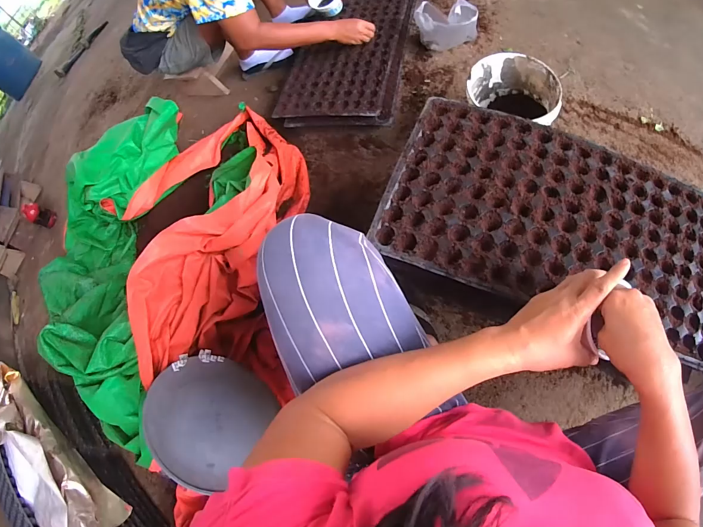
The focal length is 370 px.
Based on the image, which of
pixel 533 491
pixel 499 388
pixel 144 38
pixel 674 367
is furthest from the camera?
pixel 144 38

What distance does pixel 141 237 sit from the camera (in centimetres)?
114.6

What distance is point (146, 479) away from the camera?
0.978 metres

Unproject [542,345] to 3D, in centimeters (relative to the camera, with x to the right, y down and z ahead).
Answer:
(18.7, 8.3, 32.3)

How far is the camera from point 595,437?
38.1 centimetres

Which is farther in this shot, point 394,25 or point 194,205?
point 194,205

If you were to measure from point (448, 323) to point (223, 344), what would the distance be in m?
0.517

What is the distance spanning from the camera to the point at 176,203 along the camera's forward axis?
109.5cm

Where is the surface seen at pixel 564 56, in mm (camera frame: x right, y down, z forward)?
(624, -643, 850)

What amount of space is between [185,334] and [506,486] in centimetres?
67.1

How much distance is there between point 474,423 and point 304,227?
301 millimetres

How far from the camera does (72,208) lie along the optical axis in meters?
1.151

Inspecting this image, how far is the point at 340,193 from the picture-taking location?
36.67 inches

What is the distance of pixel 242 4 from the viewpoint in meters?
0.738

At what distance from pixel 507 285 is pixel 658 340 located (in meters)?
0.226

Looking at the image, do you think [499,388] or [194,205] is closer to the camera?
[499,388]

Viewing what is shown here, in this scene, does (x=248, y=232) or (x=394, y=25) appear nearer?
(x=248, y=232)

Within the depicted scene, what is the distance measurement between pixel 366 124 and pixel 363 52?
245 millimetres

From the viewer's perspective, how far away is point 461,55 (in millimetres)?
951

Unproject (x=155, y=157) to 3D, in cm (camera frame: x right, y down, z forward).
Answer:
(-70.9, -36.7, 113.4)

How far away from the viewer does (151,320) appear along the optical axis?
69.2cm

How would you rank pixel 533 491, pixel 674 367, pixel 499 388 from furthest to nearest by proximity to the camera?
1. pixel 499 388
2. pixel 674 367
3. pixel 533 491

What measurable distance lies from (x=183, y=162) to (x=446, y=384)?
1084 mm
